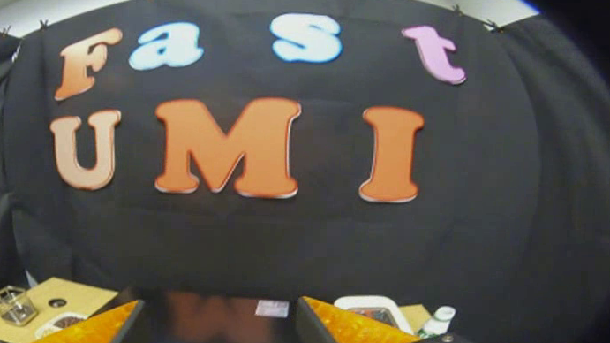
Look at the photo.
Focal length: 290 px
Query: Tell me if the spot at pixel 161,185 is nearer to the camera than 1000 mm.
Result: Yep.
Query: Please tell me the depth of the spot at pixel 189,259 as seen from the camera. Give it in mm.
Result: Around 699 mm.
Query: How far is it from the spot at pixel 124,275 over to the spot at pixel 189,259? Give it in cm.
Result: Around 23.6 cm.
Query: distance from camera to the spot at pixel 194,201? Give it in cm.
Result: Around 69.8 cm.
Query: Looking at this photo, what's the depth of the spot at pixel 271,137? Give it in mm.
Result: Around 708 mm.
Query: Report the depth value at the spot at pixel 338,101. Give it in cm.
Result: Around 73.6 cm.
